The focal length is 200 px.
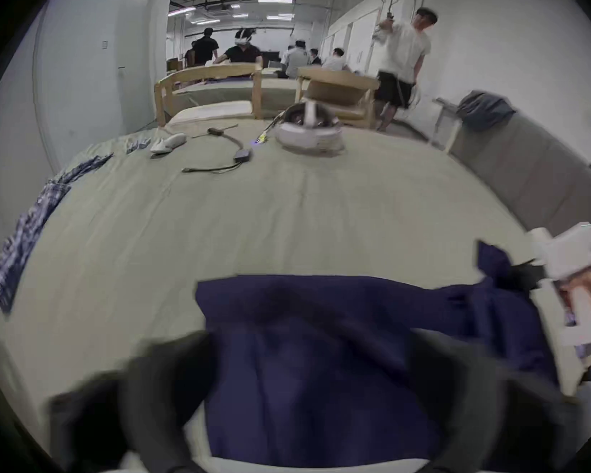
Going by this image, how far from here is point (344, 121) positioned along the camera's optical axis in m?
1.228

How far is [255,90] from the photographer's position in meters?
0.871

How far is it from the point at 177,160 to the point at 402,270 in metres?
0.564

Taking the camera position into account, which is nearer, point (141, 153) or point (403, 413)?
point (403, 413)

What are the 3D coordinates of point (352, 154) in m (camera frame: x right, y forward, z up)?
(0.159, 0.539, 0.235)

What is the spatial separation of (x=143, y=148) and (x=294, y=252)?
66.2 cm

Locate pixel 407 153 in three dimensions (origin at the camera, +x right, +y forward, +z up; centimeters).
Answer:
(40.4, 63.4, 31.1)

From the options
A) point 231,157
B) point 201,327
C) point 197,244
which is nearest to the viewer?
point 201,327

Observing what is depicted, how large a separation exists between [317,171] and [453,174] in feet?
1.811

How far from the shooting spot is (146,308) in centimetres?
20.2

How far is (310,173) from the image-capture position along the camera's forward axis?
432 mm

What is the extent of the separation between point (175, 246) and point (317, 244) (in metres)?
0.211

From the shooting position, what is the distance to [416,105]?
2595mm

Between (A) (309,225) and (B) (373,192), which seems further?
(B) (373,192)

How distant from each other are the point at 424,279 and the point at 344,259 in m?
0.128

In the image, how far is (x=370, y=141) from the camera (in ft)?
2.138

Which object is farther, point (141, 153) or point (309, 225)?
point (141, 153)

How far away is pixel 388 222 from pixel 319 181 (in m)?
0.163

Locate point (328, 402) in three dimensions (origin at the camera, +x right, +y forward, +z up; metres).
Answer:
(0.028, 0.149, -0.156)

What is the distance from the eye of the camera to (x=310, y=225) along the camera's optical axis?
319 mm

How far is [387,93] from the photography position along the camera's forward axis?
6.001ft

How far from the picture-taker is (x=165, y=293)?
22.0 centimetres

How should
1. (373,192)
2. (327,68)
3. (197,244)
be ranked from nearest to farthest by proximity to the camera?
(197,244) → (373,192) → (327,68)
